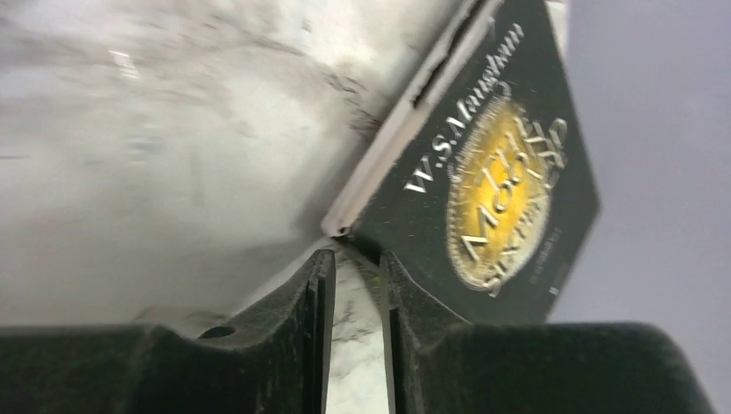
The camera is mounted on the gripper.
For point [282, 94] versus point [693, 350], the deeper object is point [693, 350].
For point [509, 269] versus point [476, 52], the deeper object is point [509, 269].
For point [683, 37] versus point [78, 207], the deeper object is point [683, 37].
From where the picture was taken, point [186, 268] is about 12.9 cm away.
